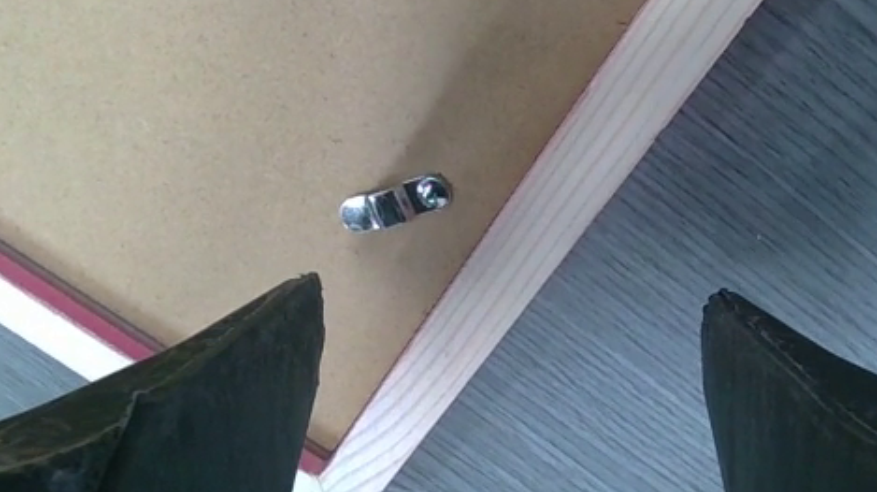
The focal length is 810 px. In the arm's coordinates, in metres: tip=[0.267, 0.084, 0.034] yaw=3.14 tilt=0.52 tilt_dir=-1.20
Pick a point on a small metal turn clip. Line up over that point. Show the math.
Small metal turn clip: at (397, 204)
Going straight down, the gripper lands at: (510, 288)
Gap right in the image ≈ -0.024 m
Gap up in the image ≈ 0.012 m
Image right, in the arm's axes = (cos(yaw), sin(yaw)) = (cos(3.14), sin(3.14)) = (-1.000, 0.002)
Image up, in the arm's axes = (-sin(yaw), cos(yaw)) = (-0.002, -1.000)
Move = gap right * image right + gap up * image up = -0.024 * (-1.000, 0.002) + 0.012 * (-0.002, -1.000) = (0.024, -0.012) m
New position = tip + move = (0.267, 0.084) + (0.024, -0.012) = (0.291, 0.072) m
Distance to move = sqrt(0.024^2 + (-0.012)^2) = 0.027 m
Lined up to begin with (within 0.02 m)? 0.027 >= 0.02, so no
